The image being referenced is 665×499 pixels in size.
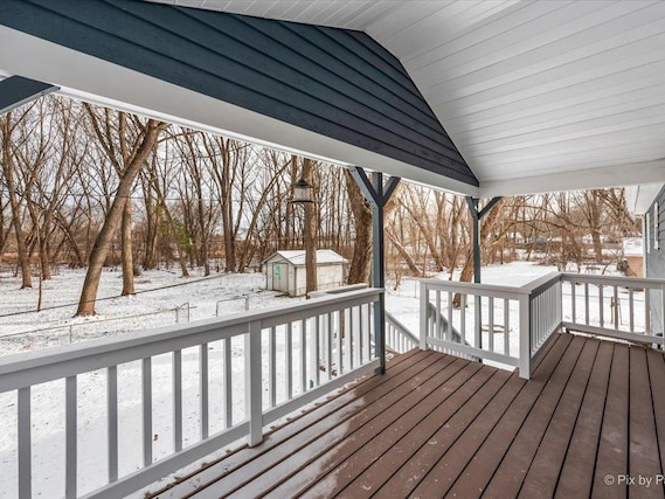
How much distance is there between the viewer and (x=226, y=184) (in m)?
6.27

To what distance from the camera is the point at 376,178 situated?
11.2 feet

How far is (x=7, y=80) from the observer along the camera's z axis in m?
1.42

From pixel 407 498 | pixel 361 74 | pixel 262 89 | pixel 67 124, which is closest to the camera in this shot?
pixel 407 498

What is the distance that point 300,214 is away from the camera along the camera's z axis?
730 centimetres

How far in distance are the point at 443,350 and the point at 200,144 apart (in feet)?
18.7

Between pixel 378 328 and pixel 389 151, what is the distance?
1.81 m

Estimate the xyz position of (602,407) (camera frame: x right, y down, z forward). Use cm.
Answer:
(221, 129, 260)

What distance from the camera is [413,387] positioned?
3.03m

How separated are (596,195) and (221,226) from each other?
13132 millimetres

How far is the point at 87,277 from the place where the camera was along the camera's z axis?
4660mm

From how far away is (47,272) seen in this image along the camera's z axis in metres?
4.26

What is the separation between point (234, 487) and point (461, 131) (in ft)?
14.4

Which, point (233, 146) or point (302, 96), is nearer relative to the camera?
point (302, 96)

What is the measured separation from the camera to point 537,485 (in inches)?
70.0

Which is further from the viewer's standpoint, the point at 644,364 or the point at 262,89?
the point at 644,364

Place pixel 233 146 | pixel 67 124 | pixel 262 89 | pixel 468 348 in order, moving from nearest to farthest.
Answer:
pixel 262 89 → pixel 468 348 → pixel 67 124 → pixel 233 146

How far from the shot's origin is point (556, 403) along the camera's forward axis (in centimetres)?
268

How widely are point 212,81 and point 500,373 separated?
3592 millimetres

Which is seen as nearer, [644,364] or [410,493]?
[410,493]

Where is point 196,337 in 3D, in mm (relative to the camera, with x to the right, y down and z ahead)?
(-812, 525, 1970)

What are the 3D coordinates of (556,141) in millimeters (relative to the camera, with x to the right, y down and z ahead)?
(2869, -1375, 4079)

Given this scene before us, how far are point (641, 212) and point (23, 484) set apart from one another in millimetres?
12509
